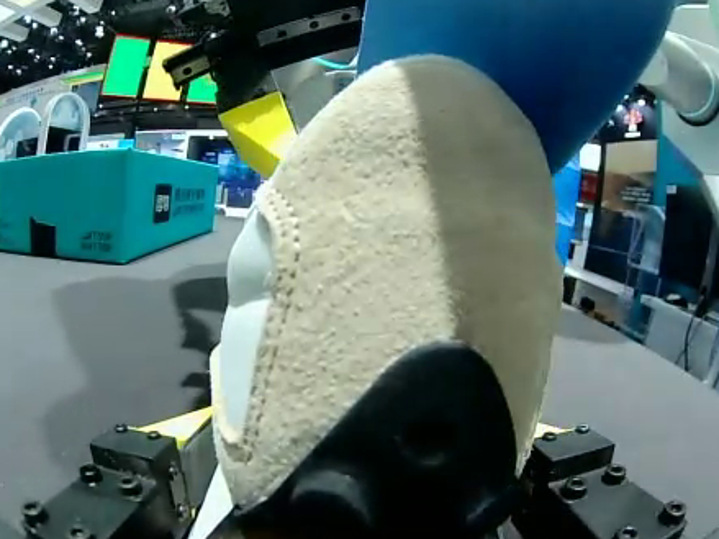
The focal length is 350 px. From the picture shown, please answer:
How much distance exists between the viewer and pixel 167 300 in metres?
0.27

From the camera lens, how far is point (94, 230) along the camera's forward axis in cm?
33.4

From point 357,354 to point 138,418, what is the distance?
0.422ft

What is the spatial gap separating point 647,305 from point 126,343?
1.37 m

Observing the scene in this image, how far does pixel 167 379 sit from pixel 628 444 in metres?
0.25

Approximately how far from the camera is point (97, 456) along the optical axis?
0.06m

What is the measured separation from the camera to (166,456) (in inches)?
2.52

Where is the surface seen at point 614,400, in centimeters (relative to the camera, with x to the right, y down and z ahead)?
(17.6, 8.8, 17.8)

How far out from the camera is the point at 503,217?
0.05 metres

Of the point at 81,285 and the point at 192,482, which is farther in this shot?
the point at 81,285

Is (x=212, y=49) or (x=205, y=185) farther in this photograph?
(x=205, y=185)

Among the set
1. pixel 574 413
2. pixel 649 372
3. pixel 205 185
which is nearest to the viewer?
pixel 574 413

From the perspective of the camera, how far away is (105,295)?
249 millimetres

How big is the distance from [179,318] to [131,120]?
646.8 cm

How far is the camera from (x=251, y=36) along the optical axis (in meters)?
0.12

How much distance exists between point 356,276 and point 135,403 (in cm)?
14.2

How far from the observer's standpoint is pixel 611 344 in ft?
0.95

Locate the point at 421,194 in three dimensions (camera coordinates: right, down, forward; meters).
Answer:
(0.009, -0.012, 0.052)

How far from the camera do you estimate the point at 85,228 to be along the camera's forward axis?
33.2 centimetres

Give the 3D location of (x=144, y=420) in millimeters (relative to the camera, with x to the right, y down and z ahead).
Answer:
(-94, 64, 119)

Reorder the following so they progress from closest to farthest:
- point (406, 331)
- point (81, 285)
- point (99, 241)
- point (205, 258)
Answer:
1. point (406, 331)
2. point (81, 285)
3. point (99, 241)
4. point (205, 258)

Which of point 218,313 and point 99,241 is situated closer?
point 218,313

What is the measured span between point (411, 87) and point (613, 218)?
5.42 meters
